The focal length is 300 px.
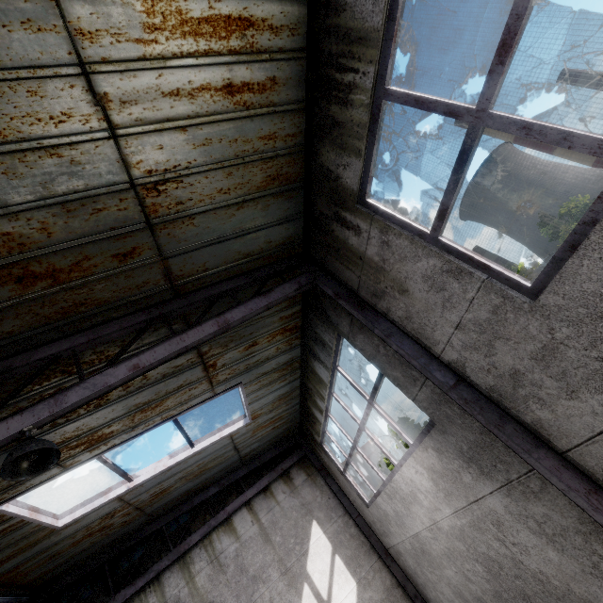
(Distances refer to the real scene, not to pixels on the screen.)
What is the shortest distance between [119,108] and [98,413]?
14.8 ft

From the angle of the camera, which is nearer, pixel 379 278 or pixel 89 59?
pixel 89 59

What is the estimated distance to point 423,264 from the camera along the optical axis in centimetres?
322

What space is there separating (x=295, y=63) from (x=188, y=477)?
936cm

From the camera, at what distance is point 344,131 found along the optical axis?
10.8ft

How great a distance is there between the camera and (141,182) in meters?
3.20

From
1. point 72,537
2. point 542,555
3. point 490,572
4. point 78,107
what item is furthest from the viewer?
point 72,537

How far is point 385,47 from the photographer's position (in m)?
2.62

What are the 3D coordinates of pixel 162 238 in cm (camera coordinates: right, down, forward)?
(-170, -77, 370)

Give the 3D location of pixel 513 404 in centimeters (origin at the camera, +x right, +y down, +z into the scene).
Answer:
(216, 105, 308)

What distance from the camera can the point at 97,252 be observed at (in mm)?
3398

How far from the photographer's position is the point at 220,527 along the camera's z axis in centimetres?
885

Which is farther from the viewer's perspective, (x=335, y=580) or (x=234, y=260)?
(x=335, y=580)

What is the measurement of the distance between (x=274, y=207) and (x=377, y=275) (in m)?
1.73

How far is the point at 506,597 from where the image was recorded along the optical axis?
4680 mm

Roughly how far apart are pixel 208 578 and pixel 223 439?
12.5 ft

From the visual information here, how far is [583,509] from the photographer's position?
266 cm

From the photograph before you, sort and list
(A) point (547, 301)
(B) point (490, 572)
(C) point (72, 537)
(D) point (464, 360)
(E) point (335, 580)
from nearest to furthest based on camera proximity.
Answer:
(A) point (547, 301)
(D) point (464, 360)
(B) point (490, 572)
(C) point (72, 537)
(E) point (335, 580)

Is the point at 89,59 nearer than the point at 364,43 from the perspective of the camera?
Yes

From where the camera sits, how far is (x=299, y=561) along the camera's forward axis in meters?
8.34

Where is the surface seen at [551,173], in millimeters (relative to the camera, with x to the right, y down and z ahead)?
(65701, -33531, 79188)

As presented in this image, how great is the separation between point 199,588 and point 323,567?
10.9 ft

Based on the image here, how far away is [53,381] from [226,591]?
25.1ft
